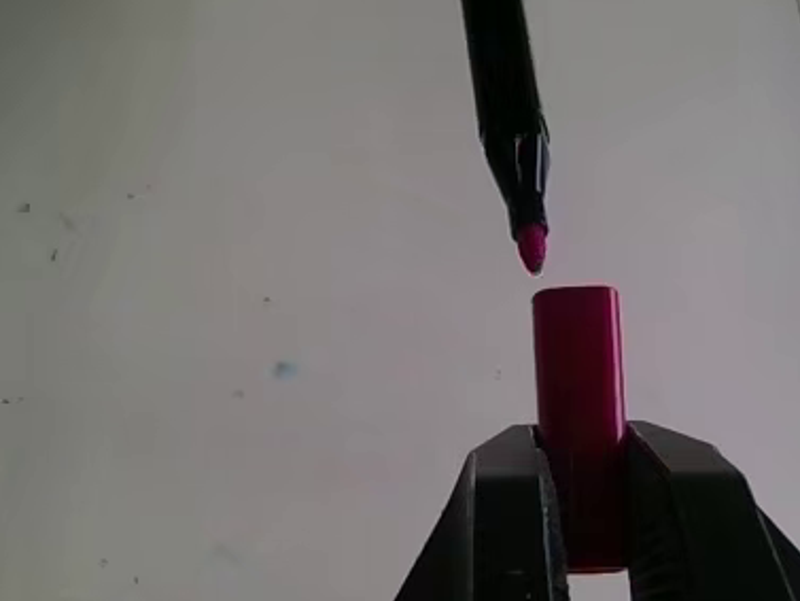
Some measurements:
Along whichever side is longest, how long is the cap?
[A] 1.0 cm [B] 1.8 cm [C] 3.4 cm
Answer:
[C]
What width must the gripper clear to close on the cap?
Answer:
1.0 cm.
